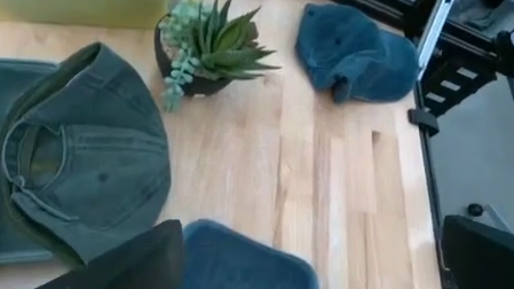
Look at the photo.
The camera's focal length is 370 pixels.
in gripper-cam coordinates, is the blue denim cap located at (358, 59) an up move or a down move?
up
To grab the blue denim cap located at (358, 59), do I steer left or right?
right
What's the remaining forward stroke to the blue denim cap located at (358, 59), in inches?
about 17.2 inches
